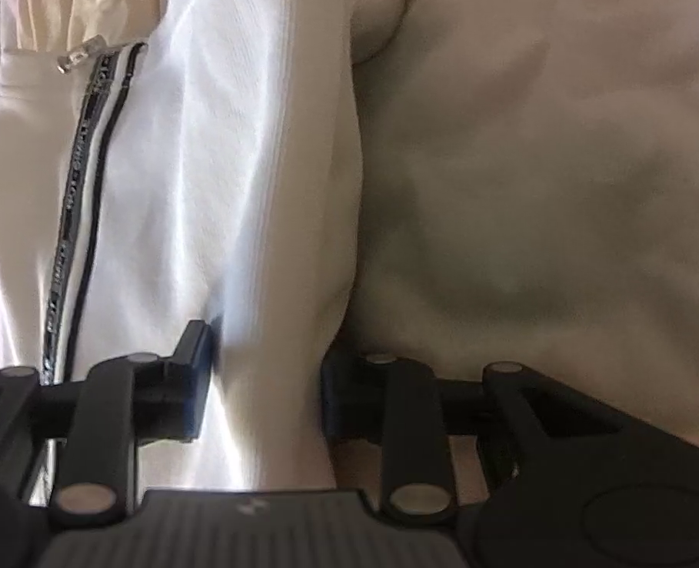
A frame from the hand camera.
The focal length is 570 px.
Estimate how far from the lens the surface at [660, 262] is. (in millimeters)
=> 103 millimeters.
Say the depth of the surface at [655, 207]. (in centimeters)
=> 10.3 centimeters.
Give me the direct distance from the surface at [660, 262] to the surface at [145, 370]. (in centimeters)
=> 9.9 centimeters.
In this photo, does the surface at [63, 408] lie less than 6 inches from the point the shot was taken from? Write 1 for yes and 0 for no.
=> 1
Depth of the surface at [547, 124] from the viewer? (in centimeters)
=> 11.5 centimeters.
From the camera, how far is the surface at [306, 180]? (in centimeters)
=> 10.4 centimeters.
